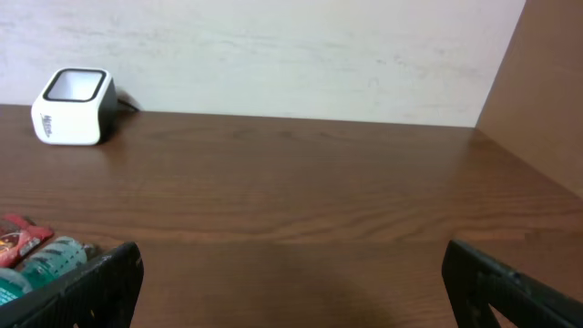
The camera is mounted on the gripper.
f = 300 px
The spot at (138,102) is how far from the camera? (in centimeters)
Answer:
56.5 cm
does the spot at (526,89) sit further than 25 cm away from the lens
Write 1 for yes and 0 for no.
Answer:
1
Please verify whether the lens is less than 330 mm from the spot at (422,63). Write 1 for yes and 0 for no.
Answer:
0
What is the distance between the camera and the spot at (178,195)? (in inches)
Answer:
14.8 in
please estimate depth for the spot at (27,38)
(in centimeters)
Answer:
48.7 cm
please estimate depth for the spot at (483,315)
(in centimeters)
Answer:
8.1 cm
